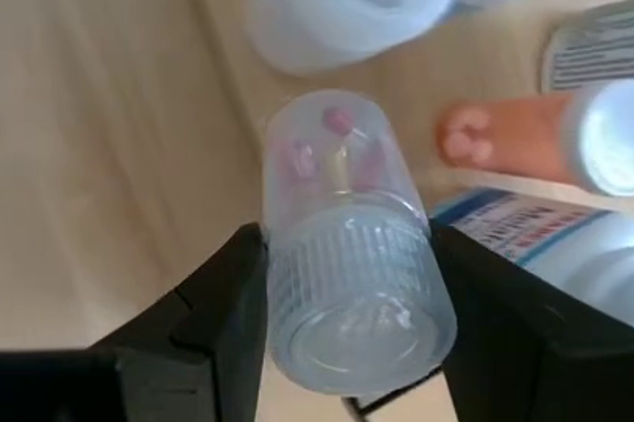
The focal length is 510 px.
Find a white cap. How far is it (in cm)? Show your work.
Pixel: (615, 120)
Opposite edges: (615, 80), (615, 195)
Span in the image = 195 - 80 = 115 px
Physical span: about 2.5 cm
Depth = focal length * physical span / span in the image = 510 * 2.5 / 115 = 11.1 cm
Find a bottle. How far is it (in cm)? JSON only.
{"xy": [584, 248], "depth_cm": 11.0}
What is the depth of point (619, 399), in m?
0.047
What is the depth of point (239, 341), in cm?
7.3
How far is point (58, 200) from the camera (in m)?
0.171
